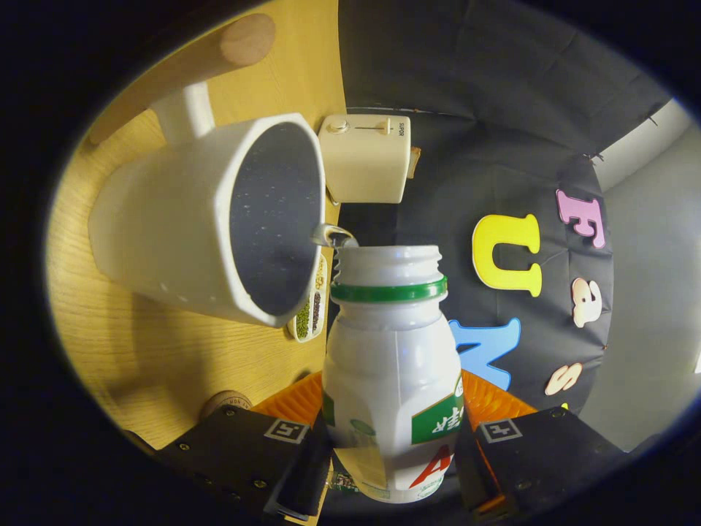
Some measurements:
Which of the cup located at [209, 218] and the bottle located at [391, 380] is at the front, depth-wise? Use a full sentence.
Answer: Depth-wise, of the cup located at [209, 218] and the bottle located at [391, 380], the nearer is the cup.
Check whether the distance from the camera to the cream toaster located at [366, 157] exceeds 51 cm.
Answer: No
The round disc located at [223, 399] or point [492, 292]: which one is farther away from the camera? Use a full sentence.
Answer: Of the round disc located at [223, 399] and point [492, 292], the more remote from the camera is point [492, 292].
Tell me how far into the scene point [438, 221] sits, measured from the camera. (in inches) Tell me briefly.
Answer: From the lens, point [438, 221] is about 26.8 in away.
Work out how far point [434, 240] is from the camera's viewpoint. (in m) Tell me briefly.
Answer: Looking through the camera, point [434, 240] is about 0.676 m away.
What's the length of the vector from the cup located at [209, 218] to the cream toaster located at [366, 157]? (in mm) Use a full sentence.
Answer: The vector from the cup located at [209, 218] to the cream toaster located at [366, 157] has a length of 345 mm.
